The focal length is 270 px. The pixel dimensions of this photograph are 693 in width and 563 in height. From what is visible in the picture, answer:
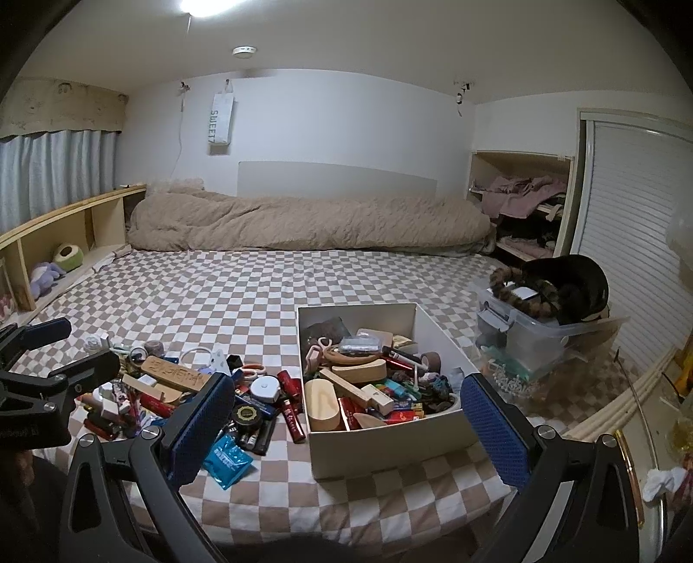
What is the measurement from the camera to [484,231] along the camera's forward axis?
3.977ft

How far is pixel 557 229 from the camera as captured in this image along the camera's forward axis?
40.20 inches

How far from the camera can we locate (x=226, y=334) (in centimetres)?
59.0

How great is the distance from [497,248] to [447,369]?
3.788 ft

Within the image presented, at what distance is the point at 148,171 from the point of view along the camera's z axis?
111.4 centimetres

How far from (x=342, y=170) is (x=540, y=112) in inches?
43.47

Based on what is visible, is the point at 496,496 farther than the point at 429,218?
No

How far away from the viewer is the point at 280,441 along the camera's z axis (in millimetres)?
355

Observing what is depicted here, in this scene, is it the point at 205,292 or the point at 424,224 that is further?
the point at 424,224

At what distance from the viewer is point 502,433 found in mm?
71

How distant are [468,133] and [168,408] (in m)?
1.888

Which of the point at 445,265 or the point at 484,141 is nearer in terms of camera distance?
the point at 445,265

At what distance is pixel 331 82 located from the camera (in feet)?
3.604

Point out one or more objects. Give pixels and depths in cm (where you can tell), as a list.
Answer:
- blue sachet (227, 459): 29.1 cm
- wooden shelf (65, 234)
- clear plastic bin (536, 342)
- white box (389, 448): 29.4 cm
- beige duvet (312, 225): 116.0 cm

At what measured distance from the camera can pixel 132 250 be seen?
3.174ft

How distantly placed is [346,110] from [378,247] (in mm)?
800

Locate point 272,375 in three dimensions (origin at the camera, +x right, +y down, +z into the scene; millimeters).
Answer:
(-149, 151, 493)

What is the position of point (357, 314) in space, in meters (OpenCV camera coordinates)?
(0.018, 0.034, 0.553)
